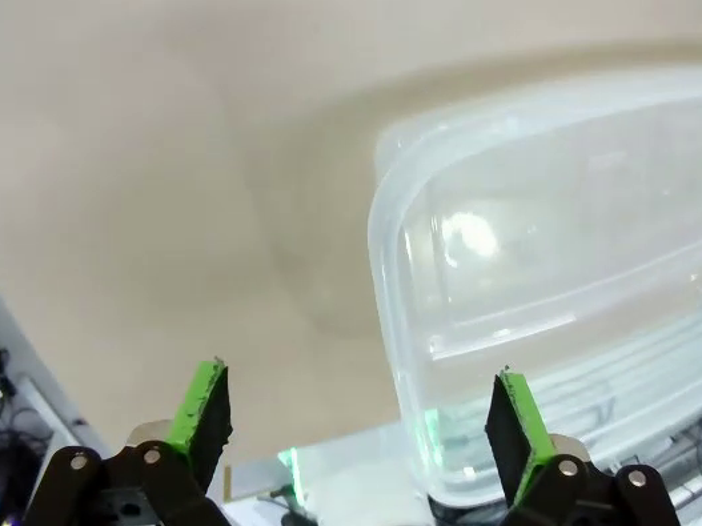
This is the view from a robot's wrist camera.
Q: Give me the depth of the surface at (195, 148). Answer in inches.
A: 9.0 inches
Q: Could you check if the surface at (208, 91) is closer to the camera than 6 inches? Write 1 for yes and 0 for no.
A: 0
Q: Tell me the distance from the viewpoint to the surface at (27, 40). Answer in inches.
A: 7.3 inches
